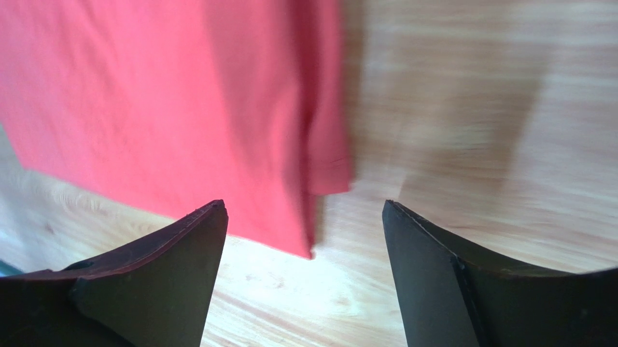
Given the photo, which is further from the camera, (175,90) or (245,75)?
(175,90)

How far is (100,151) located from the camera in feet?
0.845

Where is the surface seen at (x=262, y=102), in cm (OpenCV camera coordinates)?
(-2.3, -3.8, 17.1)

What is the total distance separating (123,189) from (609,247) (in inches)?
12.37

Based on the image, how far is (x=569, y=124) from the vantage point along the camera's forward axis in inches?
4.72

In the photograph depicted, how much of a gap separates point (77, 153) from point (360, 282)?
0.263 m

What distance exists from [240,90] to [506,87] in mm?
128

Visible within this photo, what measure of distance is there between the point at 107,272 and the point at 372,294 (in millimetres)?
162

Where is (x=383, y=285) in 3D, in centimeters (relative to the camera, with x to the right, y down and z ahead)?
(4.8, 6.9, 18.8)

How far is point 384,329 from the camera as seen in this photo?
0.202m

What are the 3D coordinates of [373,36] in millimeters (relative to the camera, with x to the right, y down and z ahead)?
(30, -60, 138)

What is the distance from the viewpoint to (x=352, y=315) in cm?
20.9

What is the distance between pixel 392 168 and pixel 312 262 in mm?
88

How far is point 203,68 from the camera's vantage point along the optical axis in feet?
0.593

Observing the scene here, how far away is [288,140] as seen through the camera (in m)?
0.170

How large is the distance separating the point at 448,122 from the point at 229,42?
11.8 centimetres

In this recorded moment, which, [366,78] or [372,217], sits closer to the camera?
[366,78]

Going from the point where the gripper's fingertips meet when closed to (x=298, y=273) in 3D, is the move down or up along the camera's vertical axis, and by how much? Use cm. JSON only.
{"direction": "down", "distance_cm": 5.2}

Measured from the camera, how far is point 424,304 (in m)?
0.097

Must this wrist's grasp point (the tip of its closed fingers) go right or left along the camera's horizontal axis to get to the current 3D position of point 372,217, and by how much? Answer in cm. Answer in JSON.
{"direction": "right", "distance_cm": 3.8}

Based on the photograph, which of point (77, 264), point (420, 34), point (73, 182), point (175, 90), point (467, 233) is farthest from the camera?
point (73, 182)

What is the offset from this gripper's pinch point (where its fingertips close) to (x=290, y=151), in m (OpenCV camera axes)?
(-0.007, -0.029, 0.022)

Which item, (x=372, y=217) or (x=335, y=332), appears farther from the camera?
(x=335, y=332)

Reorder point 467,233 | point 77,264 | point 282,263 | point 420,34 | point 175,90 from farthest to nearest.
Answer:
point 282,263
point 175,90
point 467,233
point 420,34
point 77,264

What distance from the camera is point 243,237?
0.222 m

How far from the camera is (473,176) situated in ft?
0.468

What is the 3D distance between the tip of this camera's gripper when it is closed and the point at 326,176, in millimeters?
32
